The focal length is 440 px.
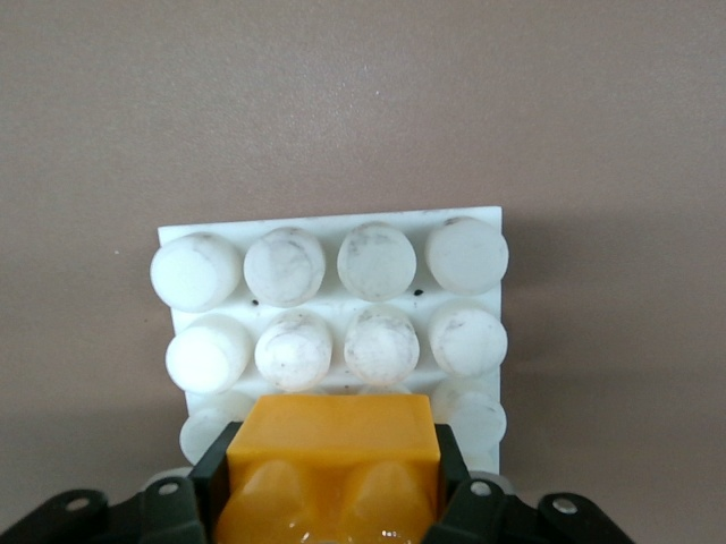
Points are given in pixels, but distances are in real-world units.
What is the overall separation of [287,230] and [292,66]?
0.06 metres

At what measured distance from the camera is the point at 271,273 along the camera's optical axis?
14.2cm

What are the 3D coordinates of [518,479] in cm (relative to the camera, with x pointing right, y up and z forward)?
(6.6, -8.9, 19.0)

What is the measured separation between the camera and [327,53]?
14.4cm

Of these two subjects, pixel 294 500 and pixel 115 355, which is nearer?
pixel 294 500

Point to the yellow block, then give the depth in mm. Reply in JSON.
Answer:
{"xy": [334, 456], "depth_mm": 122}

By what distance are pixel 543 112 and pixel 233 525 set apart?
0.516 feet

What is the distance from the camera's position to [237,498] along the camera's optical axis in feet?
0.37

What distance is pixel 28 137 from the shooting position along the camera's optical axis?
151 mm

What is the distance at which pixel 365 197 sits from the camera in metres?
0.16

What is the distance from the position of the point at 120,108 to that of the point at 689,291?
0.718 feet

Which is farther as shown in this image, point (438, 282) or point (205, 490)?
point (438, 282)

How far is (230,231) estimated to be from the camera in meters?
0.16

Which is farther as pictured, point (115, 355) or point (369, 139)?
point (115, 355)

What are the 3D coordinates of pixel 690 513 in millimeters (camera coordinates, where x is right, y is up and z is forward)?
(145, -107, 196)

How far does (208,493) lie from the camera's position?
11.8 centimetres

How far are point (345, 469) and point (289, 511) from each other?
1.8cm

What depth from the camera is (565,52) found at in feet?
0.48
